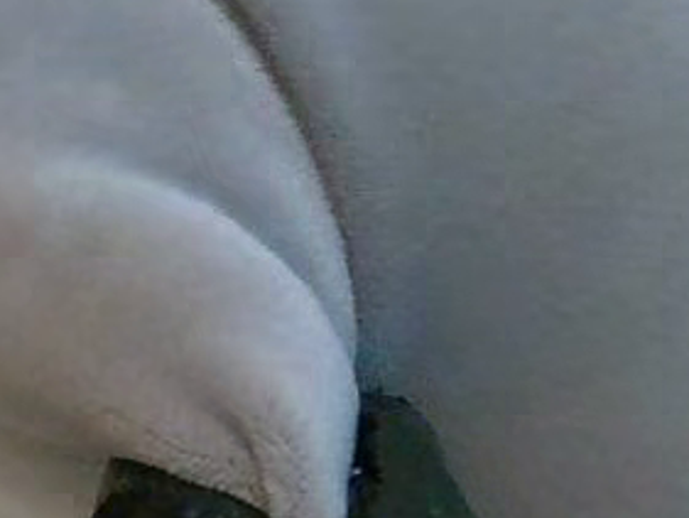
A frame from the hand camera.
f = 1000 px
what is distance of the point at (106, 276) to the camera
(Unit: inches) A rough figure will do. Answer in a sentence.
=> Relative to the camera, the point at (106, 276) sits at a depth of 3in.
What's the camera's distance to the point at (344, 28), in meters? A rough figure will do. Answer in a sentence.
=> The range from the camera to the point at (344, 28) is 0.09m.
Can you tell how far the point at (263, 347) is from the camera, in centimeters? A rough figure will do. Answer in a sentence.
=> In this image, the depth of the point at (263, 347) is roughly 7cm.
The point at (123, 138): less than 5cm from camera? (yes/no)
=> No
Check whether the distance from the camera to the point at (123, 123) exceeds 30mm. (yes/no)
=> Yes
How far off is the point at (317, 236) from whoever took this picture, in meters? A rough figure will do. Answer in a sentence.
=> The depth of the point at (317, 236) is 0.09m.
